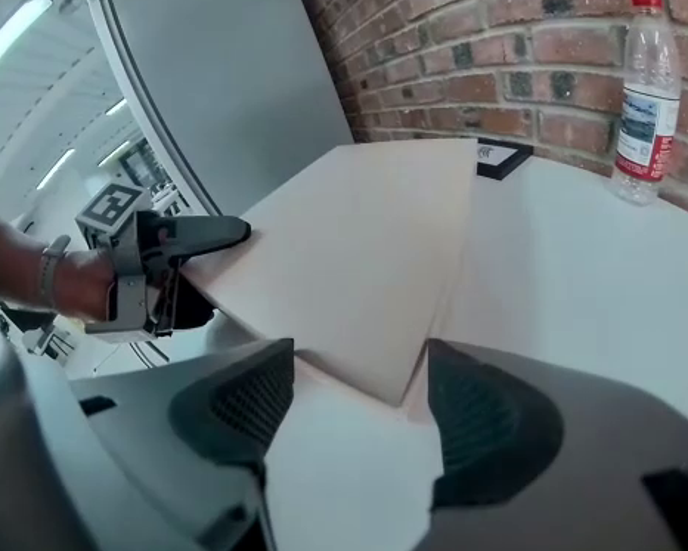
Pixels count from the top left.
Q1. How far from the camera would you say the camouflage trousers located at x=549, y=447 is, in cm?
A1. The camera can't see the camouflage trousers from here.

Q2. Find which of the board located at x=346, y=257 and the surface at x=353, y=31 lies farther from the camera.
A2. In this photo, of the board located at x=346, y=257 and the surface at x=353, y=31, the more distant one is the surface at x=353, y=31.

